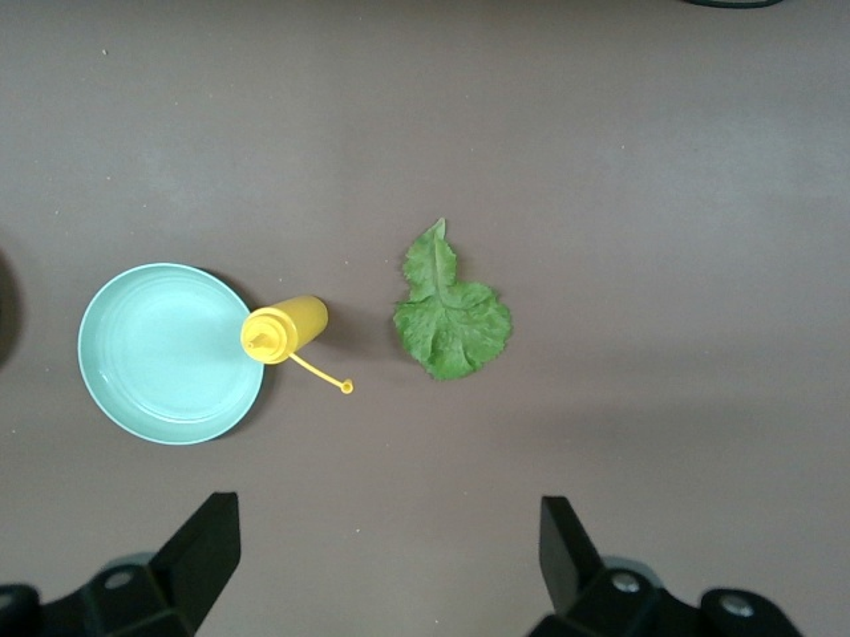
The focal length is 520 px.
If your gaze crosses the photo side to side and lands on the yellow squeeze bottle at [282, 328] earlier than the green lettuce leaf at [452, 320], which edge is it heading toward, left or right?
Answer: right
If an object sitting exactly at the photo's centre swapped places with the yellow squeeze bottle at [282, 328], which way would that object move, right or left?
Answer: left
